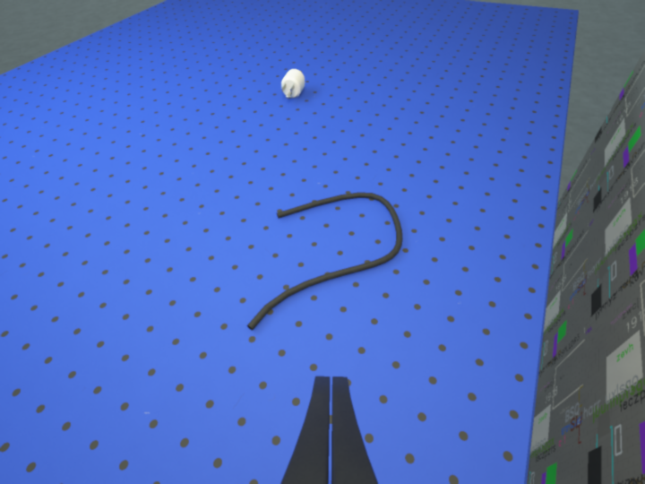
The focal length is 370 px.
The camera is separated from the plug at (x=293, y=83) by 21 inches.
The spot at pixel (x=397, y=142) has a depth from the camera of 18 inches.
As far as I can tell, the spot at pixel (x=208, y=229) is 15 inches from the camera.
The plug at (x=293, y=83) and the spot at pixel (x=452, y=84) sit about 9 inches from each other.
The distance from the spot at pixel (x=106, y=443) to the spot at pixel (x=291, y=419) is 5 inches.
The estimated depth of the spot at pixel (x=215, y=187) from the camera is 17 inches.
Between the spot at pixel (x=291, y=419) and the spot at pixel (x=452, y=84), the one closer to the camera is the spot at pixel (x=291, y=419).
Relative to the spot at pixel (x=106, y=443), the spot at pixel (x=505, y=42) is further back by 16 inches.
